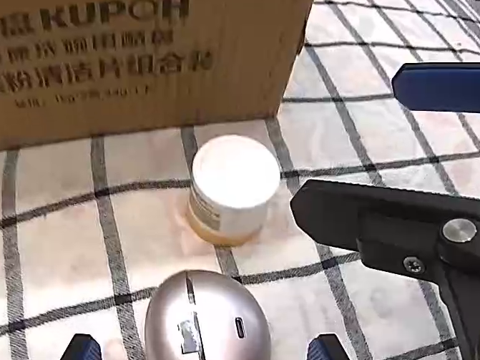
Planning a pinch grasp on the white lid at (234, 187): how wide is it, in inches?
Approximately 1.5 in.

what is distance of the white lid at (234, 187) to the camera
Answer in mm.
Approximately 189 mm.

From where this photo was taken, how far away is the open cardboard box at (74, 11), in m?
Its depth is about 0.164 m.

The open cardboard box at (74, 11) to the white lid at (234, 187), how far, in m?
Somewhere around 0.104 m.

